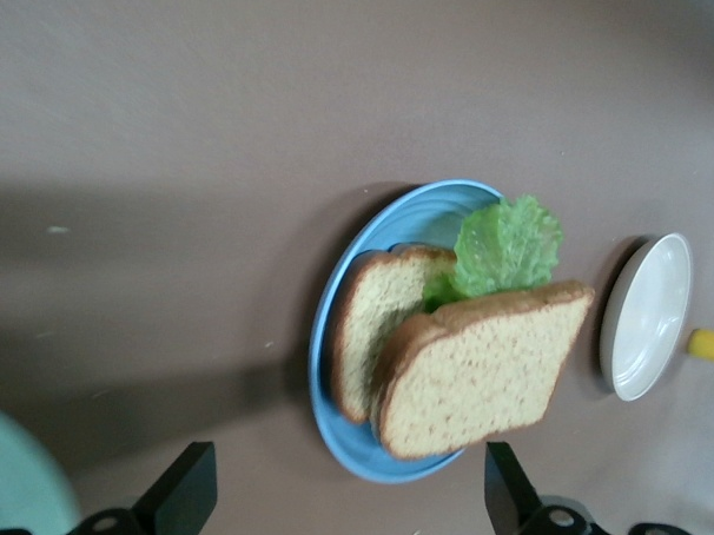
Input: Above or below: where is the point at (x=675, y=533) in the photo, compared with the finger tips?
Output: below
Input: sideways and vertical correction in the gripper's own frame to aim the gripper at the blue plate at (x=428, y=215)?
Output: 3.8 centimeters to the right, 9.0 centimeters up
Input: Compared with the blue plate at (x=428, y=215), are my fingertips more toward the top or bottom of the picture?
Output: bottom
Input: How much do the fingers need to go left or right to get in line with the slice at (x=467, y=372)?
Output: 6.0 centimeters to the right
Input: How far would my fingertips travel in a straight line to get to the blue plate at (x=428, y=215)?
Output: 15.3 centimeters
